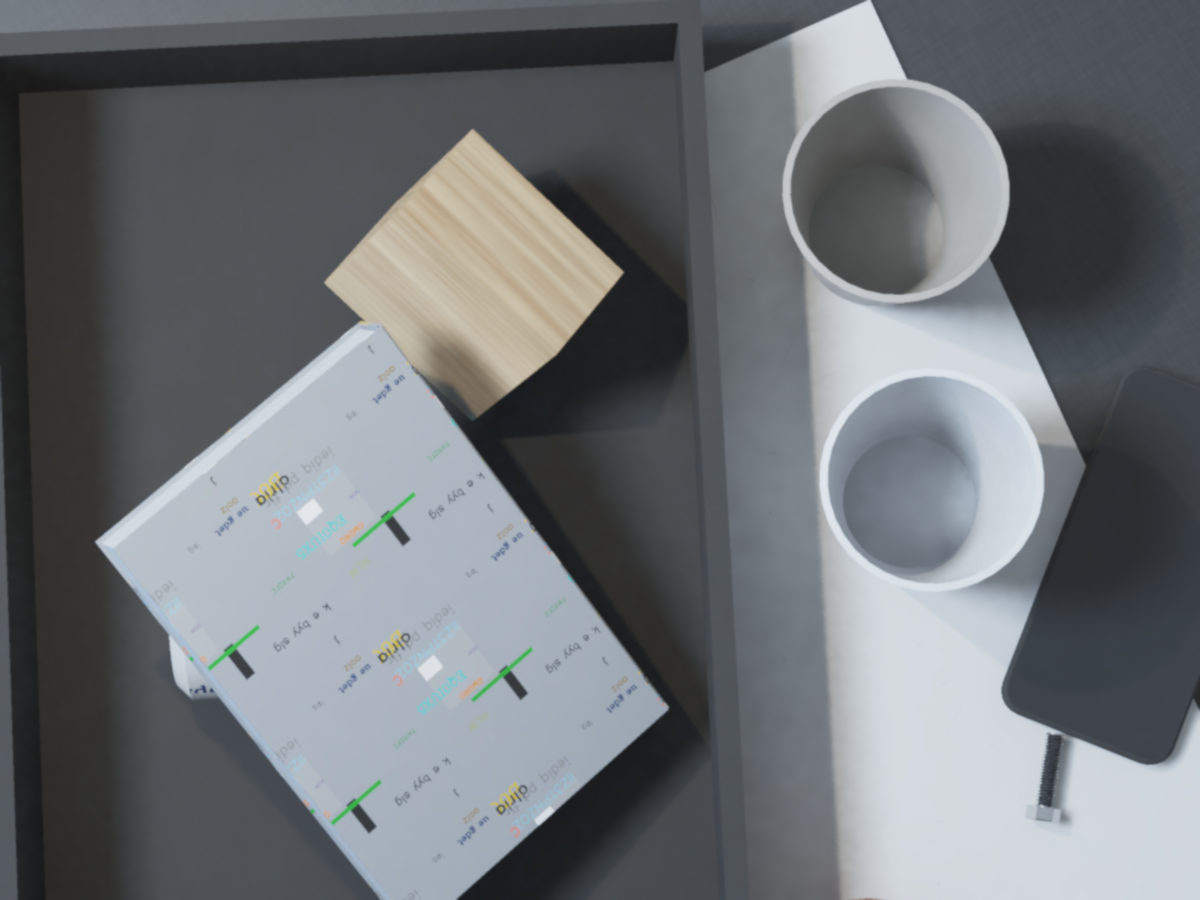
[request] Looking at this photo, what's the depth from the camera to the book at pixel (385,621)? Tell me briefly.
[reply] That's 1.37 m.
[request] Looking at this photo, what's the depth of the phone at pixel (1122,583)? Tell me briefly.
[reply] That's 1.46 m.
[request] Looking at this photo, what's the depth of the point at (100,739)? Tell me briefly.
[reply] That's 1.46 m.
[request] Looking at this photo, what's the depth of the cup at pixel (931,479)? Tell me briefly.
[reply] That's 1.47 m.
